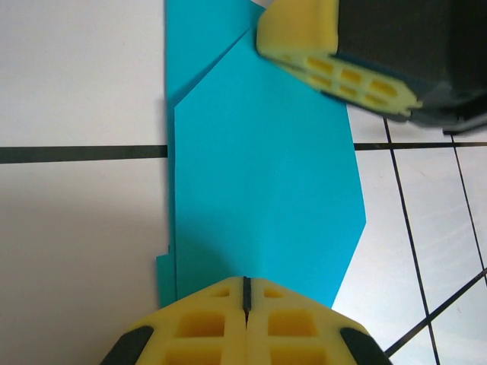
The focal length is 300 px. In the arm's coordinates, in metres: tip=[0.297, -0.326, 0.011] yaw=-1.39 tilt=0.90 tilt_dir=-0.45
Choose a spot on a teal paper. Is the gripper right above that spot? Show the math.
Teal paper: pixel (269, 203)
Where the gripper would land: (234, 291)
Gap right in the image ≈ 0.015 m
Gap up in the image ≈ 0.031 m
Image right, in the arm's axes = (cos(yaw), sin(yaw)) = (cos(-1.39), sin(-1.39)) = (0.180, -0.984)
Image up, in the arm's axes = (-sin(yaw), cos(yaw)) = (0.984, 0.180)
Move = gap right × image right + gap up × image up = 0.015 × (0.180, -0.984) + 0.031 × (0.984, 0.180) = (0.033, -0.009) m
Target = tip + move = (0.297, -0.326) + (0.033, -0.009) = (0.330, -0.335) m
Length of the move = √(0.033² + (-0.009)²) = 0.034 m
Lined up (within 0.02 m)? 0.034 ≥ 0.02, so no
